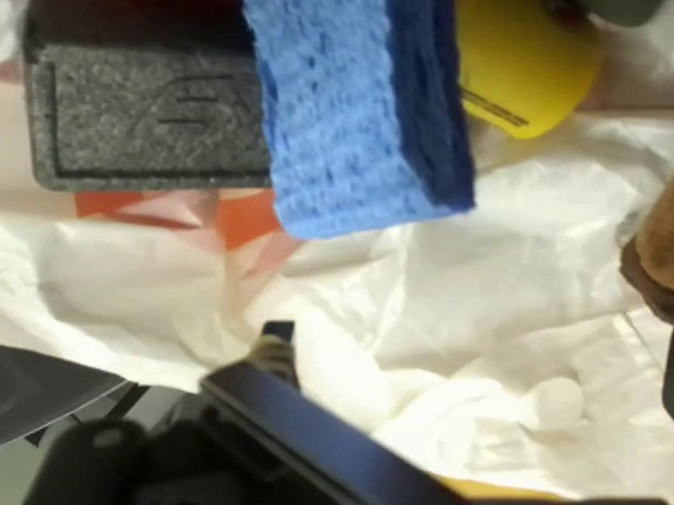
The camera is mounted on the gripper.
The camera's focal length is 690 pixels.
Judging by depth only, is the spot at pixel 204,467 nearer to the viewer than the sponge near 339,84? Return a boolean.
True
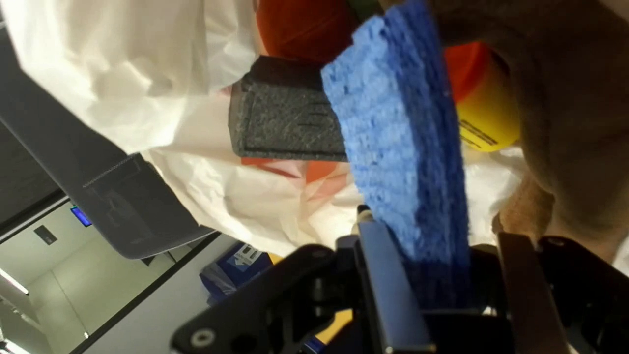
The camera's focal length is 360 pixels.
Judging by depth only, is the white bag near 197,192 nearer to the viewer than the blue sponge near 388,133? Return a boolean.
False
